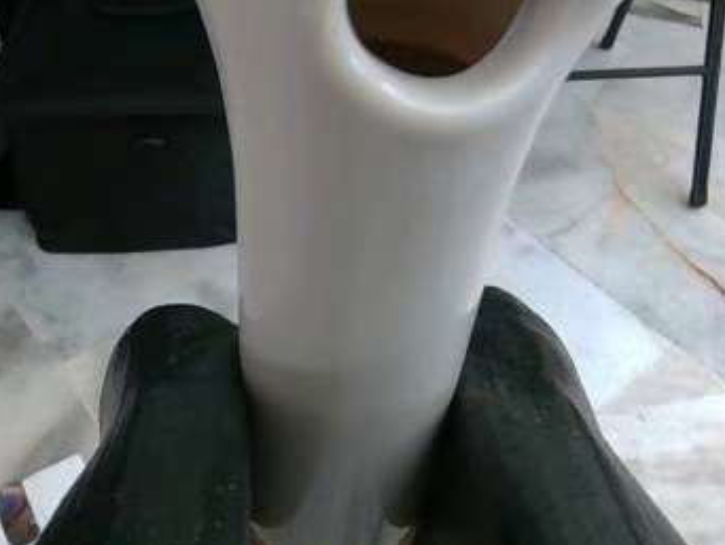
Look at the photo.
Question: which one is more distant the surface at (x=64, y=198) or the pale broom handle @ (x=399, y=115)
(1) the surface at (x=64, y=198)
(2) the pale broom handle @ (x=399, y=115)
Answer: 1

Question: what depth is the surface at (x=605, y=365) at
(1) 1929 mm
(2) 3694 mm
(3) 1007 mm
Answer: 3

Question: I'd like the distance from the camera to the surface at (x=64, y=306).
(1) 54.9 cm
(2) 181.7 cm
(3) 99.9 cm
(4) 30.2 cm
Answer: 3

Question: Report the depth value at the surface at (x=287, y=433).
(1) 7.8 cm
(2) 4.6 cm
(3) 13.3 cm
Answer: 1

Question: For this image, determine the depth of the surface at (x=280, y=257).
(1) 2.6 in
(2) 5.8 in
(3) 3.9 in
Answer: 1

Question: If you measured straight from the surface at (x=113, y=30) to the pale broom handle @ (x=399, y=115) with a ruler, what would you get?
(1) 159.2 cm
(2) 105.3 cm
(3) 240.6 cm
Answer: 2

